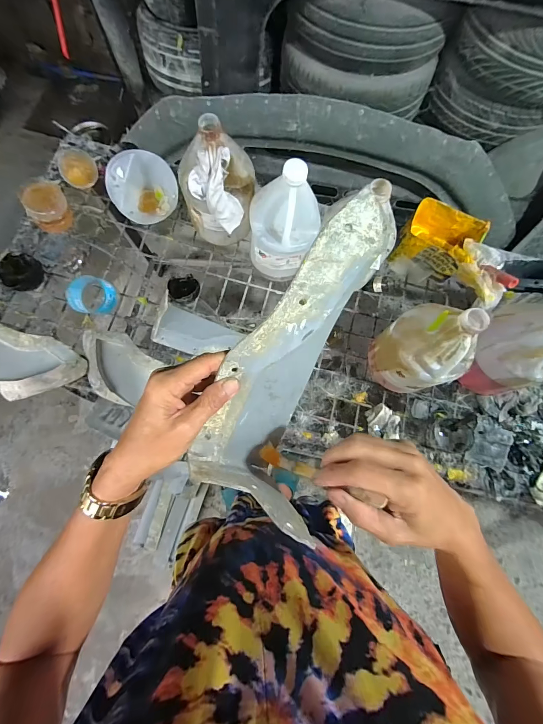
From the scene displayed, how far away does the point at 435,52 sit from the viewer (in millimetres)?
1241

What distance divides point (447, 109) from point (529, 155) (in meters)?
0.42

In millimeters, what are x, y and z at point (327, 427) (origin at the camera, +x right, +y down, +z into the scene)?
(130, 153, 723)

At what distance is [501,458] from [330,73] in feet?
5.05

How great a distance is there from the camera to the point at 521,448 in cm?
68.9

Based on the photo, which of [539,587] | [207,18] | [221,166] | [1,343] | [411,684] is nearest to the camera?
[411,684]

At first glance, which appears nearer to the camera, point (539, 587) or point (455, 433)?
point (455, 433)

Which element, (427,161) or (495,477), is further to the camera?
(427,161)

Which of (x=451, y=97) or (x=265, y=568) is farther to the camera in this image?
(x=451, y=97)

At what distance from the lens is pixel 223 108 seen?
1.18 metres

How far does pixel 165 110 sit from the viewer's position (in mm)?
1214

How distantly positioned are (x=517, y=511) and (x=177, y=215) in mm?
1849

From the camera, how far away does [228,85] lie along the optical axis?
3.970ft

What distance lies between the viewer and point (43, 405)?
4.969ft

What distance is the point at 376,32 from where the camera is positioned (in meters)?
1.11

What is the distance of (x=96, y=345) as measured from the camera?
0.71 meters

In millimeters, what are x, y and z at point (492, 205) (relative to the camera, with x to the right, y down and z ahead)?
(938, -667, 1325)

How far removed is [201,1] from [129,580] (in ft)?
7.24

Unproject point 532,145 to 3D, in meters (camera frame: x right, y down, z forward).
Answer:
(1.110, -0.920, 1.326)

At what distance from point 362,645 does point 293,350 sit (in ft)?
0.83

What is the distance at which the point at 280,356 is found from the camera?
0.28 metres

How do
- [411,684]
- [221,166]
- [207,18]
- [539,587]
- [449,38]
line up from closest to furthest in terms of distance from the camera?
[411,684]
[221,166]
[207,18]
[449,38]
[539,587]

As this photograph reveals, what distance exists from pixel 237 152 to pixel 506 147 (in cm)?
142.4
